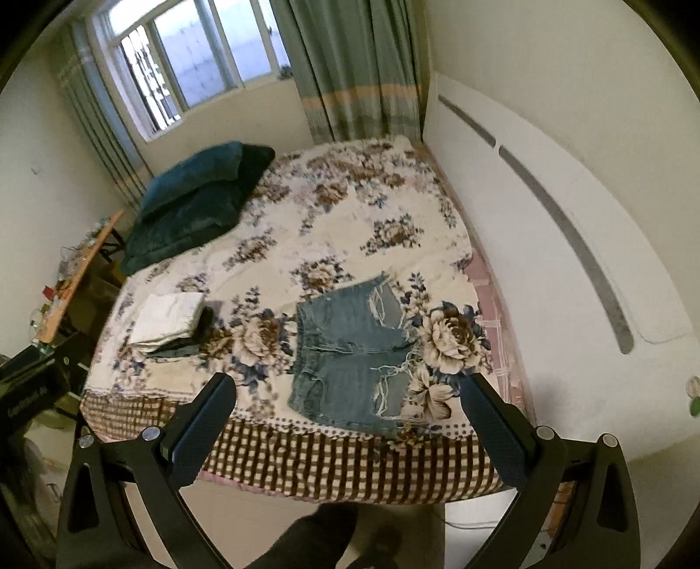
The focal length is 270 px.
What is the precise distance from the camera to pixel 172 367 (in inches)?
31.91

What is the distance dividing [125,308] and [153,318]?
2.052 ft

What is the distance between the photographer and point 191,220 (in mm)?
1218

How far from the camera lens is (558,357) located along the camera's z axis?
519 mm

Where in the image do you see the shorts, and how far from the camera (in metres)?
(168, 317), 0.784 metres

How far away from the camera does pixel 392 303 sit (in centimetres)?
83.2

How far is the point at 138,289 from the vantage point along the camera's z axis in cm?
119.4

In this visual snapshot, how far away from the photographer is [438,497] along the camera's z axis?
492 mm

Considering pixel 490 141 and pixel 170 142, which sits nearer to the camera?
pixel 490 141

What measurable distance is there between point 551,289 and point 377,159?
1.253m

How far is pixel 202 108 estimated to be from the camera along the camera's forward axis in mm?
1593

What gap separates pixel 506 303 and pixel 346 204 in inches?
31.96

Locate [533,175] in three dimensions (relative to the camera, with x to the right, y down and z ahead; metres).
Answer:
(0.553, -0.360, 0.596)

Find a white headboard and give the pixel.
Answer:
[569,246]

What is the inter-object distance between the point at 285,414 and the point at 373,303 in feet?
1.396

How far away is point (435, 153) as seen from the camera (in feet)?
4.724

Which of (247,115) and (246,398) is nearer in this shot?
(246,398)

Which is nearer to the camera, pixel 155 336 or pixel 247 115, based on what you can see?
pixel 155 336

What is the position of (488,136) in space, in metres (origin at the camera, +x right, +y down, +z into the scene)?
(0.554, -0.631, 0.813)
